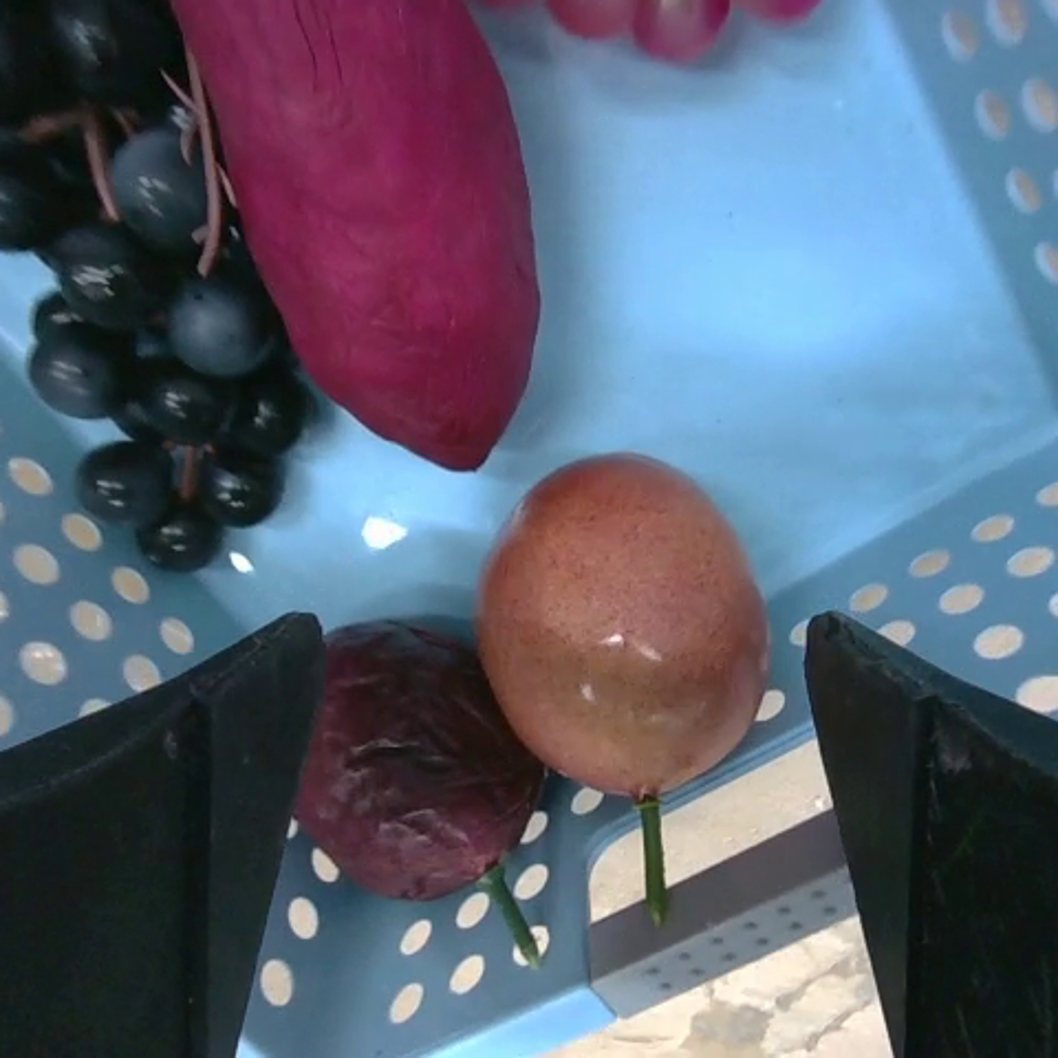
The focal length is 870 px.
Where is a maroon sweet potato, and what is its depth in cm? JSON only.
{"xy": [371, 148], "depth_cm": 12.5}
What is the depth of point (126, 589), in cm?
18.6
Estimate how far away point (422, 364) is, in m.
0.147
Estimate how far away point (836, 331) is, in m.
0.186
